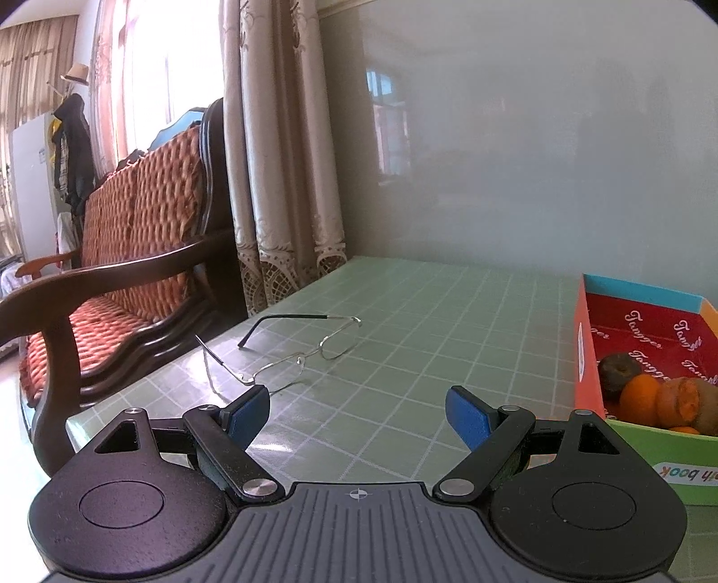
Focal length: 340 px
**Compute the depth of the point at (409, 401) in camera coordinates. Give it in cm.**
24.1 centimetres.

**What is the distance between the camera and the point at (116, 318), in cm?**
87.0 centimetres.

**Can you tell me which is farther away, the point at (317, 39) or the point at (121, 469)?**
The point at (317, 39).

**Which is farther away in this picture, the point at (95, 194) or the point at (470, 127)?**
The point at (95, 194).

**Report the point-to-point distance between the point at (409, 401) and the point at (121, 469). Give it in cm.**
20.9 centimetres.

